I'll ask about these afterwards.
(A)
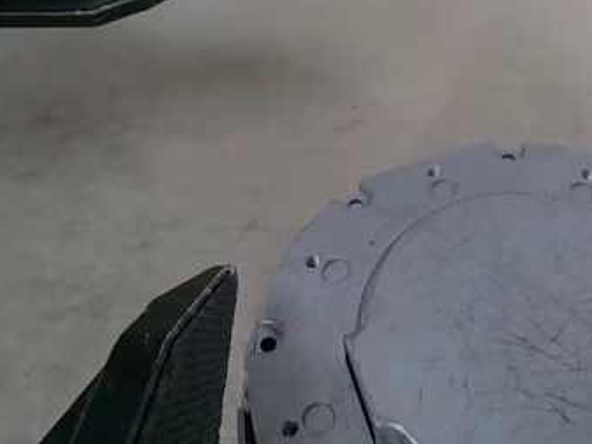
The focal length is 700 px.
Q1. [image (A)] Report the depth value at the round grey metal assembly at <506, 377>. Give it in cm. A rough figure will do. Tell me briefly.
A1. 9 cm, roughly.

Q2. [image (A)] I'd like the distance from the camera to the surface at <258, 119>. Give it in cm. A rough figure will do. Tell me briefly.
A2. Roughly 18 cm.

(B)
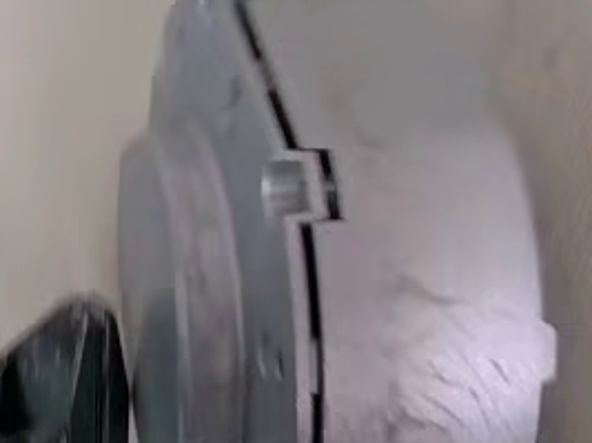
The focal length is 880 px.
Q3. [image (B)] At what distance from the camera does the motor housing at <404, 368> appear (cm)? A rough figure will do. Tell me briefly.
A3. About 8 cm from the camera.

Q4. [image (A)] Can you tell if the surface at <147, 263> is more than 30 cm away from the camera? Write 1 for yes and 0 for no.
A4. 0

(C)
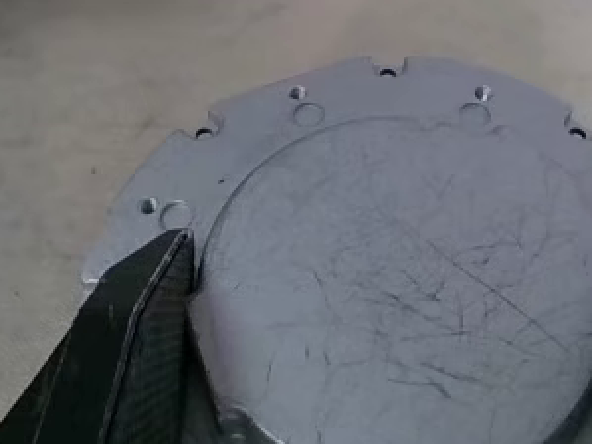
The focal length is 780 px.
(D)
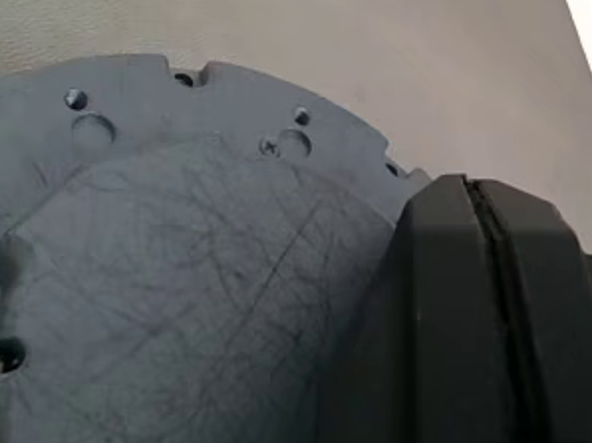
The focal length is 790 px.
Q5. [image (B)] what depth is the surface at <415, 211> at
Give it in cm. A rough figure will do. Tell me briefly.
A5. 9 cm, roughly.

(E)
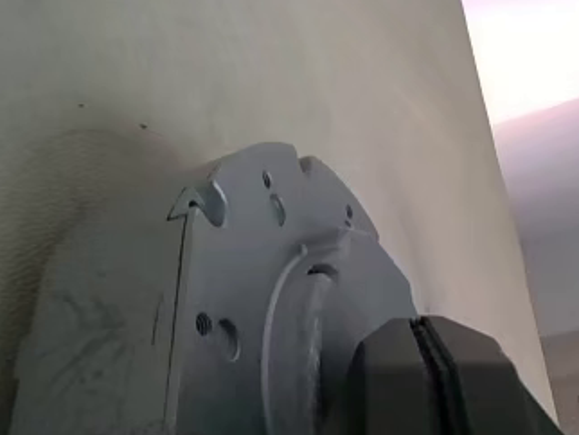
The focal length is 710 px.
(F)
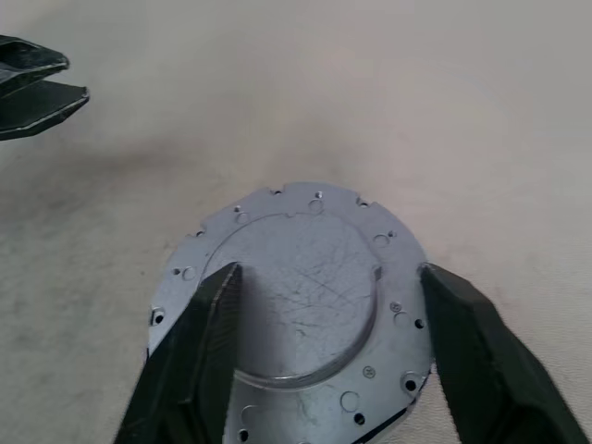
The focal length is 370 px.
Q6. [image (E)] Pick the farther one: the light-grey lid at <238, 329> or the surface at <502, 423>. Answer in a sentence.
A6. The light-grey lid at <238, 329> is deeper.

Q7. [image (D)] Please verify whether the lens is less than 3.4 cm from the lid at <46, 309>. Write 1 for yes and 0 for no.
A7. 0

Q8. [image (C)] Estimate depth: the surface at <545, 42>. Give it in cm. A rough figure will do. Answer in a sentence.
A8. I'd estimate 17 cm.

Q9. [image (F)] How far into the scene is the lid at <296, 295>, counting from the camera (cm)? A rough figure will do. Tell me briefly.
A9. Approximately 10 cm.

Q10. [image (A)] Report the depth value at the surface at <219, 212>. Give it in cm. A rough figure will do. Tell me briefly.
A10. 16 cm.

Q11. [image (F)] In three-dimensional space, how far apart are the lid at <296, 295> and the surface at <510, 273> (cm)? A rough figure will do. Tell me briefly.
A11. About 10 cm, straight-line.

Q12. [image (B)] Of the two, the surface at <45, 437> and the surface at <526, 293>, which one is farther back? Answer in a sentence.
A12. That would be the surface at <45, 437>.

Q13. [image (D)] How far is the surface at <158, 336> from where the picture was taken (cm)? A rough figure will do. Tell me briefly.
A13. Roughly 8 cm.

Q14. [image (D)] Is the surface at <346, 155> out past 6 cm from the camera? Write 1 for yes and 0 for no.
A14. 1

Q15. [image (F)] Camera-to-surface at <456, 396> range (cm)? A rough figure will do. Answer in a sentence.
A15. It's 8 cm away.

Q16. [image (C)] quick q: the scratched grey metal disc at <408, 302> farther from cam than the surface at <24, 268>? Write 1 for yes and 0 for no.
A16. 0

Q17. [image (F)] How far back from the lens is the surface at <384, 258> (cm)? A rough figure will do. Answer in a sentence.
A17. It's 10 cm away.

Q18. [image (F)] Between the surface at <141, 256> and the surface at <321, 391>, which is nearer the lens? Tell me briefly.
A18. Closer: the surface at <321, 391>

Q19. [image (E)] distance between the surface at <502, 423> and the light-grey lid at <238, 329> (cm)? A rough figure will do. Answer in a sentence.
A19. I get 4 cm.

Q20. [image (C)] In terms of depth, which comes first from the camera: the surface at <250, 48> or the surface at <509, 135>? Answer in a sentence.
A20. The surface at <509, 135> is in front.

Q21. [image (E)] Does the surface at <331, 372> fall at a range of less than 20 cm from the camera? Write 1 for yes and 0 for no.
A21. 1

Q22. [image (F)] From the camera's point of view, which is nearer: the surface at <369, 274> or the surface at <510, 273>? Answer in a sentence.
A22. The nearer one is the surface at <369, 274>.

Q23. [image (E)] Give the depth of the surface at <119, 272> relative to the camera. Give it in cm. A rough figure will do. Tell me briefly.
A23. Roughly 9 cm.

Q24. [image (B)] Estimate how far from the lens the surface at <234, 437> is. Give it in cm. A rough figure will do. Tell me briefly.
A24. Maybe 10 cm.

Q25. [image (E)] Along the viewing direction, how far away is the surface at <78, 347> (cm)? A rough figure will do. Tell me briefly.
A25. Estimated at 9 cm.

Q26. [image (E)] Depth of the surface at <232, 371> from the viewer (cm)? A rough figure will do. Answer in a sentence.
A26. The camera is 9 cm from the surface at <232, 371>.

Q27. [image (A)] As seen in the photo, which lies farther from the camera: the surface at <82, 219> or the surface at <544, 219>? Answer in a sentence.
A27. The surface at <82, 219> is farther.

